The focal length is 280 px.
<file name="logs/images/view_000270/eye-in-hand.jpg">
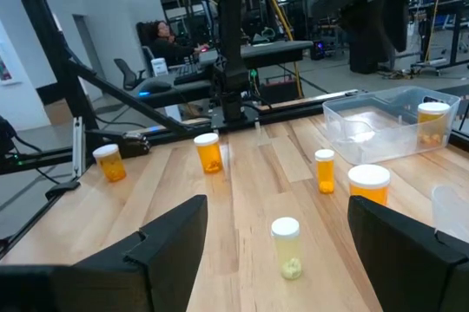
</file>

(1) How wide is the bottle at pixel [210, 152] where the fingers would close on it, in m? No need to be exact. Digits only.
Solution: 0.04
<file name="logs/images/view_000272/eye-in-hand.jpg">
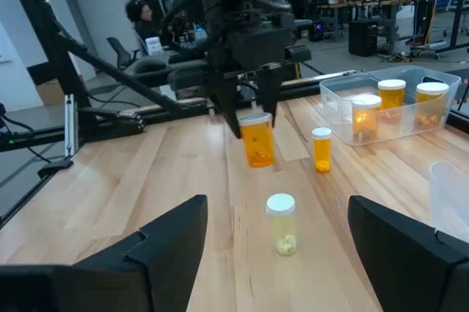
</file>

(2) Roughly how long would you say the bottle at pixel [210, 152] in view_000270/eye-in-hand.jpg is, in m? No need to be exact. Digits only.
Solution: 0.07
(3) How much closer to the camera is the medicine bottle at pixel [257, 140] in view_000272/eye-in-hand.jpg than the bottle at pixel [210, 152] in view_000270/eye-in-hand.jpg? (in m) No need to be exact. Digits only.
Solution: 0.16
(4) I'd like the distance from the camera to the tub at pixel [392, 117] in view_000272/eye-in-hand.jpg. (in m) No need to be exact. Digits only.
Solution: 0.45
